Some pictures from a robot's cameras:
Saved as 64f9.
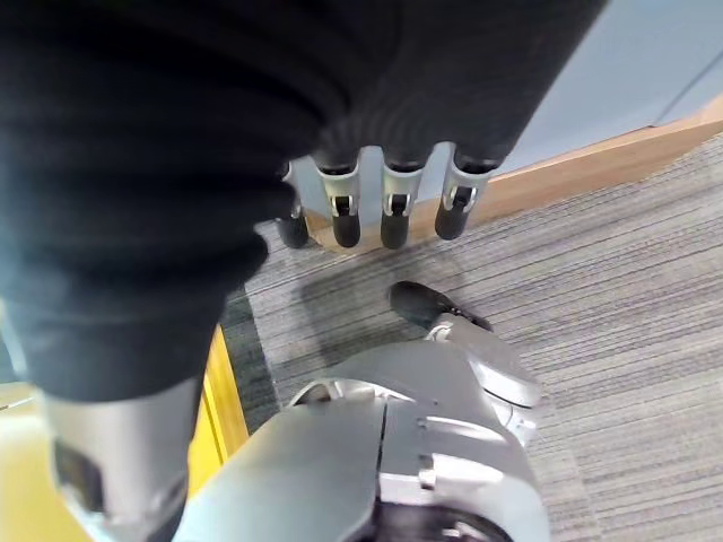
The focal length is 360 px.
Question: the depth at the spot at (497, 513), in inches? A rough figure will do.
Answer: ~5 inches.

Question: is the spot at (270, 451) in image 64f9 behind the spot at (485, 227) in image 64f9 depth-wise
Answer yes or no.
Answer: No.

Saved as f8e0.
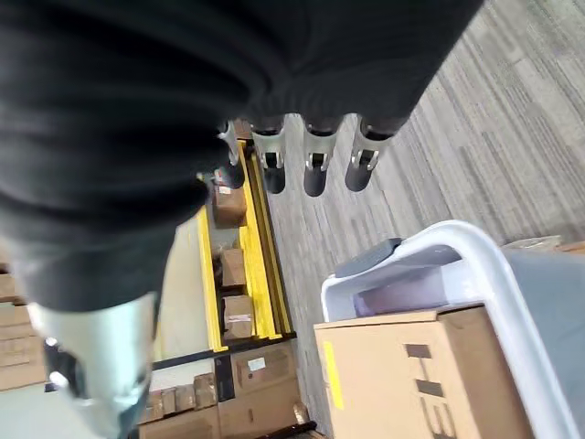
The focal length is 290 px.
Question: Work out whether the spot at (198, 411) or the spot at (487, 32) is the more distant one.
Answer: The spot at (198, 411).

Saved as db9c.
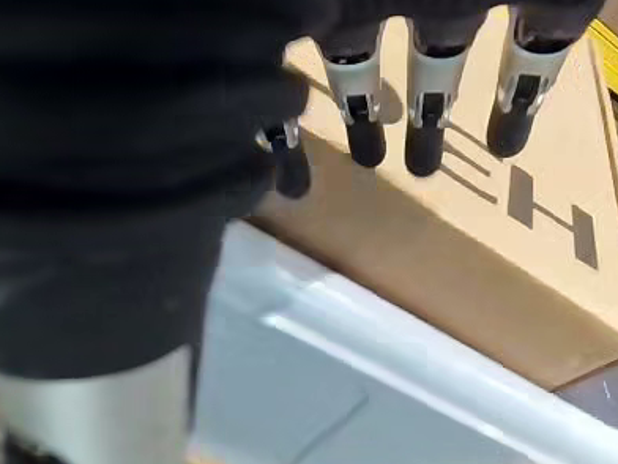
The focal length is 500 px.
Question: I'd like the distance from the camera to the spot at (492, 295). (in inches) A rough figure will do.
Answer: ~6 inches.

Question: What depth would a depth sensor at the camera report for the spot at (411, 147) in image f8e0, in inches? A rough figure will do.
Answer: ~39 inches.

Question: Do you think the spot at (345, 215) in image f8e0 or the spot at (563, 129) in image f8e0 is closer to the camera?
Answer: The spot at (563, 129) in image f8e0.

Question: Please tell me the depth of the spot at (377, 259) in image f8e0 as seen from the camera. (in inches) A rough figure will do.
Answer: ~17 inches.

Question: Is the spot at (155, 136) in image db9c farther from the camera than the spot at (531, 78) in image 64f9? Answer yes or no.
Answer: No.

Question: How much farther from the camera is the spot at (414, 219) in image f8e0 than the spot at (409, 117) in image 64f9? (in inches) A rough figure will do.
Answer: 36 inches.

